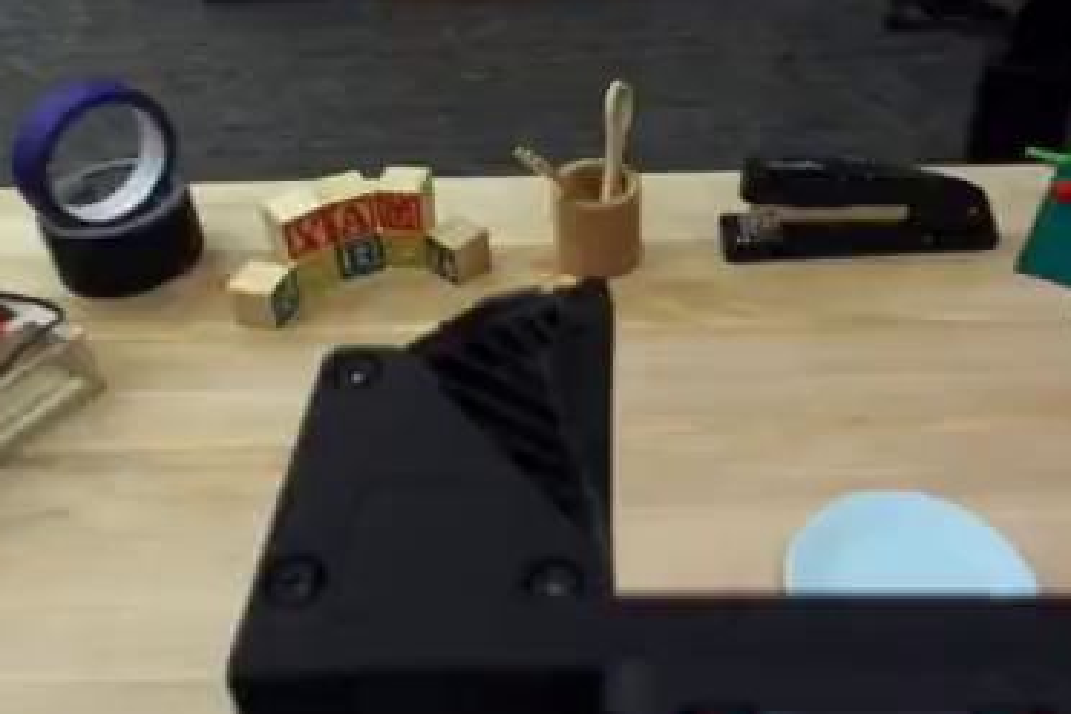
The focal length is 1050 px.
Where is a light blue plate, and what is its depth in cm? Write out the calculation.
Position in the image: (888, 542)
Opposite edges: (790, 544), (1009, 544)
Span in the image = 1009 - 790 = 219 px
True span ≈ 10.4 cm
Distance = focal length · true span / span in the image = 1050 · 10.4 / 219 = 49.9 cm
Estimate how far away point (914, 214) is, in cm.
69.1
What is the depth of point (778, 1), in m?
3.24
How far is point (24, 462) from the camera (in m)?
0.57
